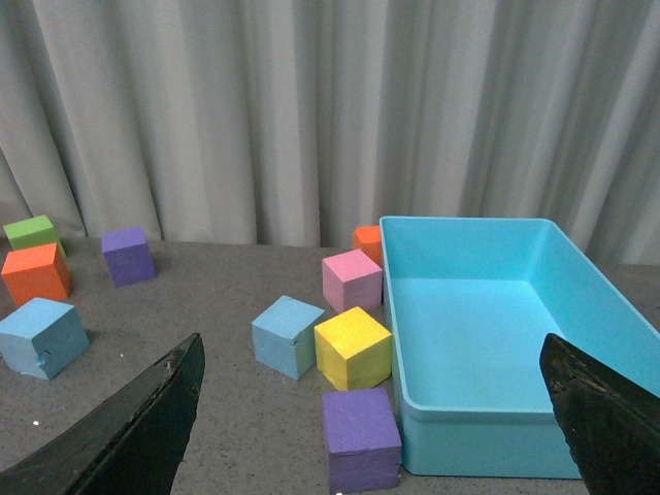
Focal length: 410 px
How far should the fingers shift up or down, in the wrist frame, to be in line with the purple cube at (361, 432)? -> 0.218m down.
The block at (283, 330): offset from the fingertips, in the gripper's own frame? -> 0.059m left, 0.221m down, 0.260m forward.
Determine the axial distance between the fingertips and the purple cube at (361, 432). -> Approx. 0.135m.
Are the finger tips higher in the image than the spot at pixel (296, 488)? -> Yes.
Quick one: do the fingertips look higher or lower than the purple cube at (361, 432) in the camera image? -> Higher.
